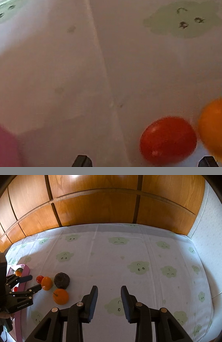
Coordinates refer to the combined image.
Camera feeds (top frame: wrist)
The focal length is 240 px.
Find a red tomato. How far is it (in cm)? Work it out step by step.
Location: (167, 140)
Edges: (141, 154), (193, 128)
Span in the image = sqrt((193 - 141)^2 + (154 - 128)^2) = 58 px
Real span ≈ 3.1 cm
Distance = focal length * real span / span in the image = 240 * 3.1 / 58 = 12.8 cm
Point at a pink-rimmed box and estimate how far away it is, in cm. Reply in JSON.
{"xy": [5, 157], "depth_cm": 11.8}
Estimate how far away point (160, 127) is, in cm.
12.6
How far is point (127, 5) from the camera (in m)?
0.202
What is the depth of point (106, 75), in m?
0.167
